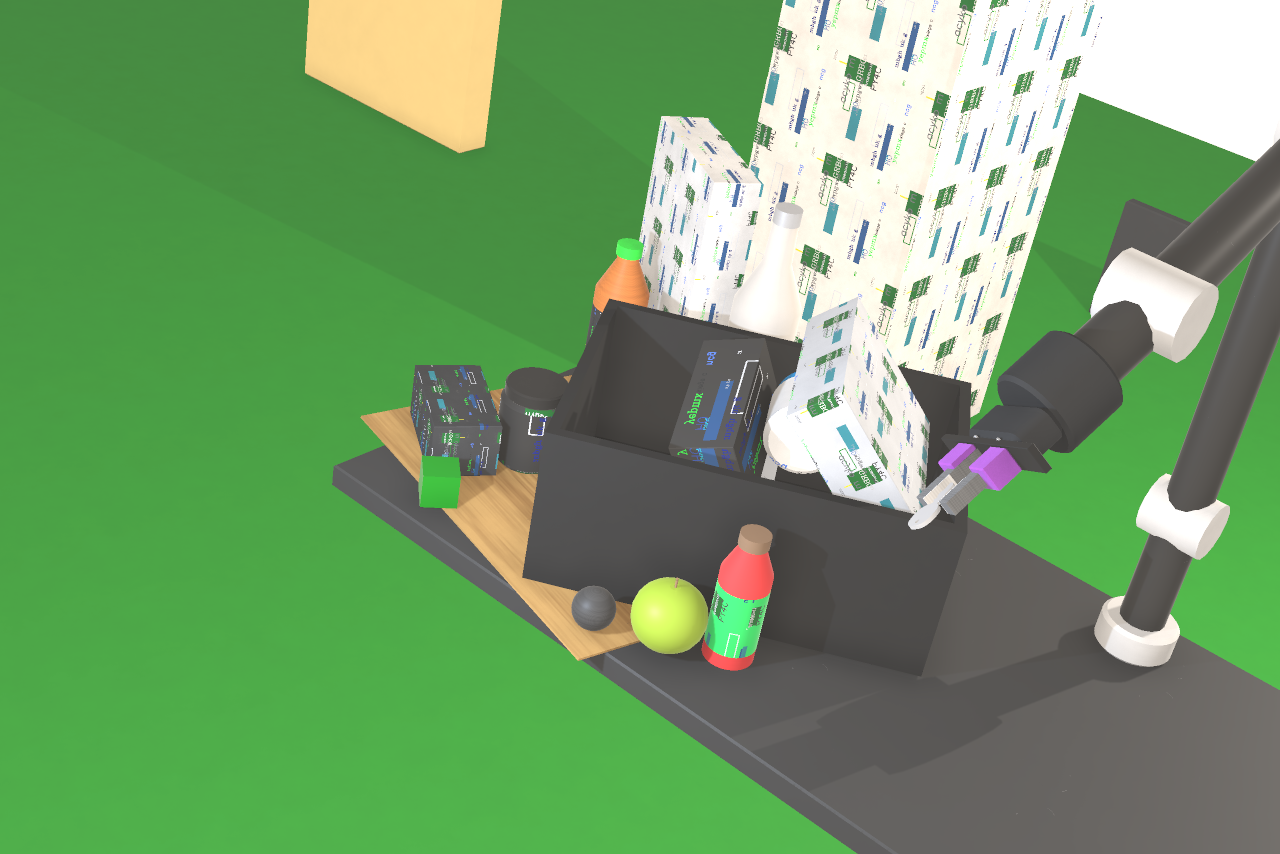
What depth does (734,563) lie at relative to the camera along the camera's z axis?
59.72 inches

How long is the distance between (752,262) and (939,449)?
1.69 m

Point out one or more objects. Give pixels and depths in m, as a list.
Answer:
- box (456, 417): 1.745 m

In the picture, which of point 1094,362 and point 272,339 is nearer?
point 1094,362

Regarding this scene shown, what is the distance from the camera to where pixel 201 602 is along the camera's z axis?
9.320 feet

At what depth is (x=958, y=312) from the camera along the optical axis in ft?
11.52

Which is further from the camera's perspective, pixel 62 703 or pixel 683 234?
pixel 62 703

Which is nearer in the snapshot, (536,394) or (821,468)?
(821,468)

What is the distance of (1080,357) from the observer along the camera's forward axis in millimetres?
1143

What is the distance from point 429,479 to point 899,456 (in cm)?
47.6

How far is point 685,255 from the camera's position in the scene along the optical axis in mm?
1837

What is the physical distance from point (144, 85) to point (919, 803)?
392.7cm

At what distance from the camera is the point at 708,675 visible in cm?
155.1

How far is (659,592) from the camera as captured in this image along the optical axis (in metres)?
1.54

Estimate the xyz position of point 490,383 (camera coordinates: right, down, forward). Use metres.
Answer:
(-0.328, -0.095, 3.632)

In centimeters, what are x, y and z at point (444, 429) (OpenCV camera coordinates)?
(-20.4, 0.3, 172.7)

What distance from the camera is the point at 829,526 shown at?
1536 mm

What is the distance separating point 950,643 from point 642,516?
347mm
